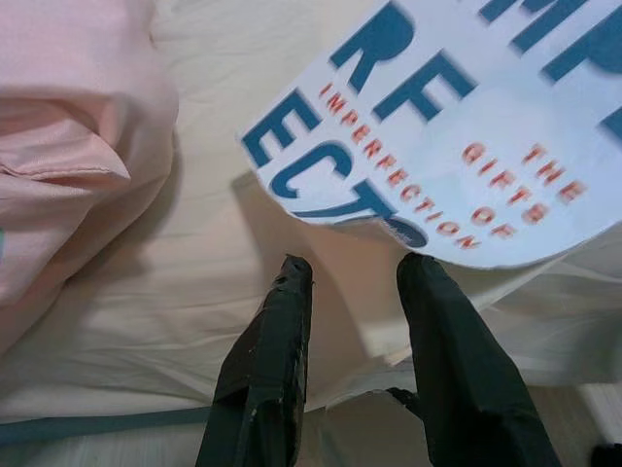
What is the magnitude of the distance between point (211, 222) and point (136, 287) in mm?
56

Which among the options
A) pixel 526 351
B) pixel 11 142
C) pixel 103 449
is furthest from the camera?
pixel 103 449

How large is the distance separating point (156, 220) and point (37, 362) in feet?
0.452

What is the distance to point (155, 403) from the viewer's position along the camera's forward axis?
33.2 centimetres

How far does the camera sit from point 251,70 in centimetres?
30.0

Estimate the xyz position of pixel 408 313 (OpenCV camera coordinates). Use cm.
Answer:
(2.3, 1.9, 9.8)

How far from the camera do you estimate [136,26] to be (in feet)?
0.510

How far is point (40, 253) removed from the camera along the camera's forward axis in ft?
0.492

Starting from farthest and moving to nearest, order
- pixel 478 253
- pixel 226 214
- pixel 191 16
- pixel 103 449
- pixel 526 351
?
pixel 103 449, pixel 191 16, pixel 526 351, pixel 226 214, pixel 478 253

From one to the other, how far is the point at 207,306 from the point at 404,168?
0.491 feet

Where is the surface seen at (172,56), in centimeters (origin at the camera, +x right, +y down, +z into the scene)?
(-11.5, -14.5, 31.7)

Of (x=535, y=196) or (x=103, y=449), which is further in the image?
(x=103, y=449)

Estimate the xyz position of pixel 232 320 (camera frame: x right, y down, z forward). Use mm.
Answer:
(-50, 51, 240)

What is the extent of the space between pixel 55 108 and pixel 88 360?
196mm

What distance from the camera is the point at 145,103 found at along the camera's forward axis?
0.488ft

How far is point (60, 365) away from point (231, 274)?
151mm

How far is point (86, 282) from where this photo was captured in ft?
0.767

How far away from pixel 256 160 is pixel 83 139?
0.069 metres

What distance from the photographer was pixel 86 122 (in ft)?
0.464

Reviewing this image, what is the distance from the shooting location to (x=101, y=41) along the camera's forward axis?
14.1cm

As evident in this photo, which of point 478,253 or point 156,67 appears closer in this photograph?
point 478,253

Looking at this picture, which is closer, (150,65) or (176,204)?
(150,65)

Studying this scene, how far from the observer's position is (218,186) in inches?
9.60
